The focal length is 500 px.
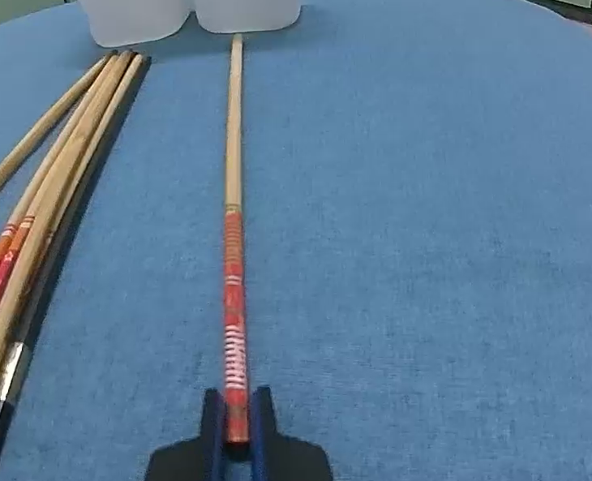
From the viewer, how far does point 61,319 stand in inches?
5.84

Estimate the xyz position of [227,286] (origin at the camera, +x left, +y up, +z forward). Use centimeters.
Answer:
(2.1, -1.4, 15.0)

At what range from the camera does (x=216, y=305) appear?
14.9 cm

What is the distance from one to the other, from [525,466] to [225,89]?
21.1 centimetres

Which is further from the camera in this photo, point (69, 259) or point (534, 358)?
point (69, 259)

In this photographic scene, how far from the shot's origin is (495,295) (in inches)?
5.74

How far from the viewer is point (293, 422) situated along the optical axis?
0.399 ft

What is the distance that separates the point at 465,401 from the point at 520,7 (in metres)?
0.33

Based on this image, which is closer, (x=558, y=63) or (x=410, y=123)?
(x=410, y=123)

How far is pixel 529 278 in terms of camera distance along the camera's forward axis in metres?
0.15

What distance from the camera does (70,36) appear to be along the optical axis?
0.34 meters

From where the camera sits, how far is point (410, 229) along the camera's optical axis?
0.547 feet

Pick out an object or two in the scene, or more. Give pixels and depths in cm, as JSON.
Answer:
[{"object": "red-patterned chopstick", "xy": [233, 208], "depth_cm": 17.4}]

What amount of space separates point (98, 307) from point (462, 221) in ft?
0.42

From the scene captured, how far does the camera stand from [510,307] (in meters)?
0.14

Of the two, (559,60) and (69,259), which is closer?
(69,259)

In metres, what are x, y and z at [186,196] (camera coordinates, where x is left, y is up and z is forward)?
(0.041, 0.017, 0.186)
